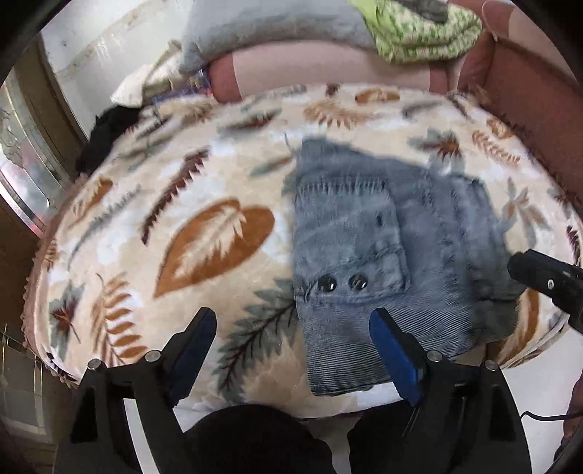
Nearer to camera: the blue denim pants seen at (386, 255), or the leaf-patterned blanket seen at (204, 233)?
the blue denim pants
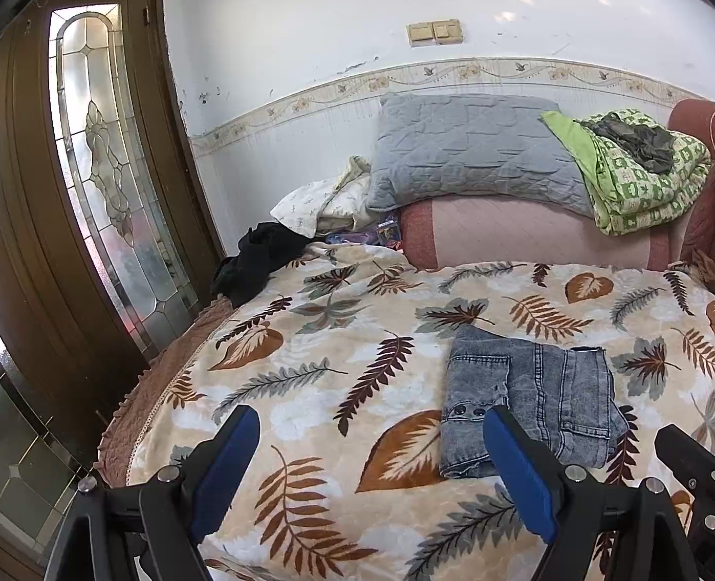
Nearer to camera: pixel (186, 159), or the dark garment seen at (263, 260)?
the dark garment seen at (263, 260)
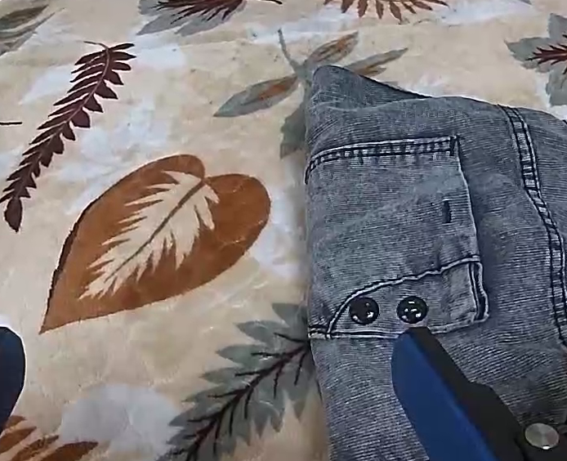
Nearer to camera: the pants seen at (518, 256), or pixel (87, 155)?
the pants seen at (518, 256)
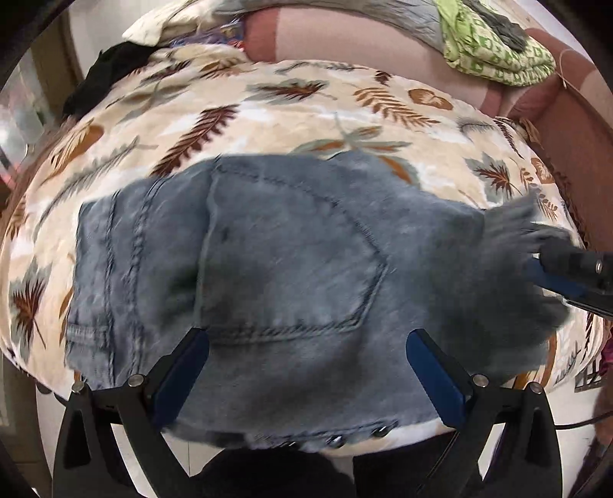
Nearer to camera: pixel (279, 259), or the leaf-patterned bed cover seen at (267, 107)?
pixel (279, 259)
